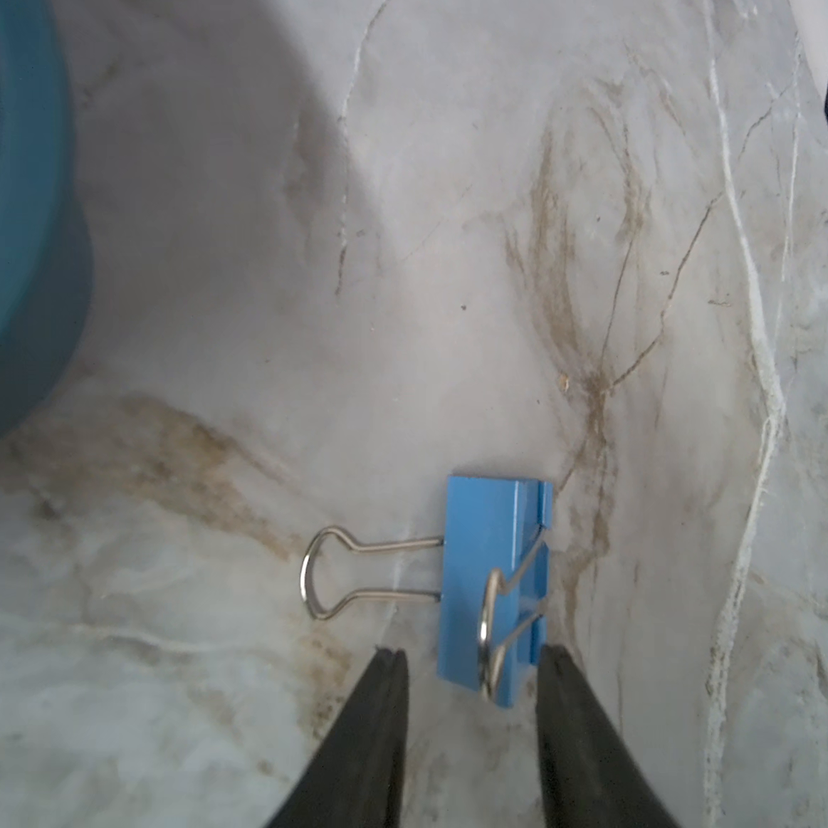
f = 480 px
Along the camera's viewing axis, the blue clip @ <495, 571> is 0.12m out.
